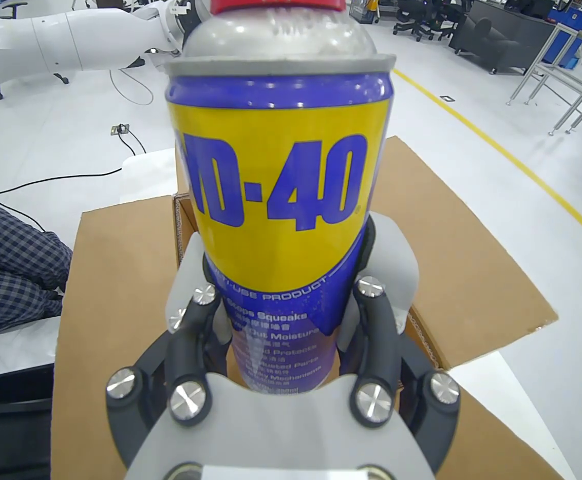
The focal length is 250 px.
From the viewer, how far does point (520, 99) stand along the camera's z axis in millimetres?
2402

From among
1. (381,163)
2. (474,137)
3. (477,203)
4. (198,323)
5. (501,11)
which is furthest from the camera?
(501,11)

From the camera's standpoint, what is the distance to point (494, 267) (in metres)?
0.247

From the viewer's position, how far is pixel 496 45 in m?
2.606

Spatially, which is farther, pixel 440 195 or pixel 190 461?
pixel 440 195

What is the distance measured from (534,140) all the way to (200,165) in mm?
2991

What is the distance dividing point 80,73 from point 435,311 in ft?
10.402

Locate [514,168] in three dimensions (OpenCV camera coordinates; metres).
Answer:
(1.664, -0.528, 1.710)

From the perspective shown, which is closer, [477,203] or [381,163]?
[381,163]

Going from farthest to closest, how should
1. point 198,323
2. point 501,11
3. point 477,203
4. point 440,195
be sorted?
point 501,11, point 477,203, point 440,195, point 198,323

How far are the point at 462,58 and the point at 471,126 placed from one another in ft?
6.218

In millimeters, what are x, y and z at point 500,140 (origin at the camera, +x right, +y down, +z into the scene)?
(1739, -820, 1909)

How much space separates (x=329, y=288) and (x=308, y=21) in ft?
0.246

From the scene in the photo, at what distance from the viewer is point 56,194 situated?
1.275m

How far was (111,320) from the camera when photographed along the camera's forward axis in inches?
9.58

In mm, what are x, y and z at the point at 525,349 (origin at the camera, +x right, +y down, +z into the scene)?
(1000, 471, 983)

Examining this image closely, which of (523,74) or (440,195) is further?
(523,74)

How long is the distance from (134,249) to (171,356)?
0.885ft

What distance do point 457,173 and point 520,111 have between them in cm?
156.1

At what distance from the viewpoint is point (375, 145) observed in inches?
2.57

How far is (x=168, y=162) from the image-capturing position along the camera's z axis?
0.600m

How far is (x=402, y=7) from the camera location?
10.392 feet

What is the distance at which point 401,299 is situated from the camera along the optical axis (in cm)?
8.7
